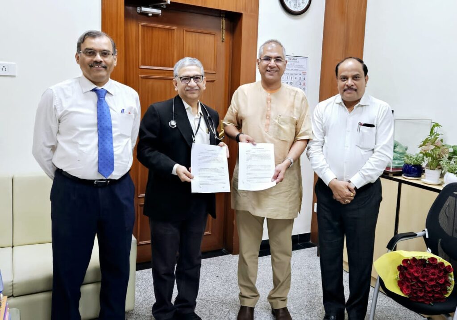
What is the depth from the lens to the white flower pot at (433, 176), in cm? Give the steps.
Opposite edges: (424, 175), (440, 175)
Real size parallel to the image plane ≈ 10.6 cm
Size in the image = 440 - 424 = 16 px
Focal length ≈ 410 px
Distance from the camera = focal length * real size / size in the image = 410 * 10.6 / 16 = 271.6 cm
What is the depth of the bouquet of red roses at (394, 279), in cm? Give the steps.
Opposite edges: (373, 266), (454, 283)
Real size parallel to the image plane ≈ 40.4 cm
Size in the image = sqrt((454 - 373)^2 + (283 - 266)^2) = 83 px
Distance from the camera = focal length * real size / size in the image = 410 * 40.4 / 83 = 199.6 cm
